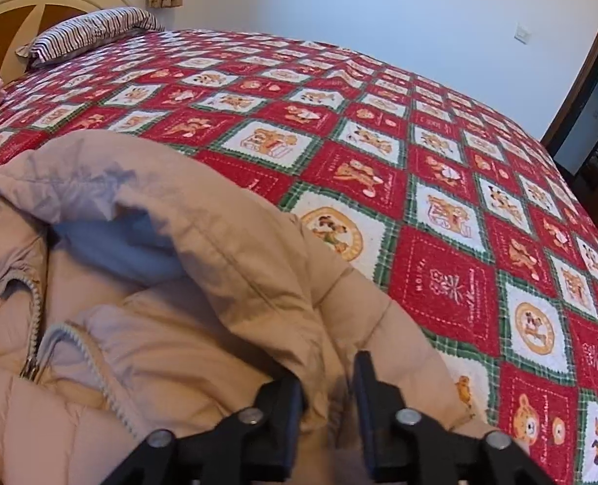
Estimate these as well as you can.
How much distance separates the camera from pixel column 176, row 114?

Around 33.1 cm

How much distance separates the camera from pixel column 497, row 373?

Around 15.5 cm

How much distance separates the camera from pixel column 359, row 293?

Around 14.8 cm

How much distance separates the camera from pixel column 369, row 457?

Around 5.7 cm

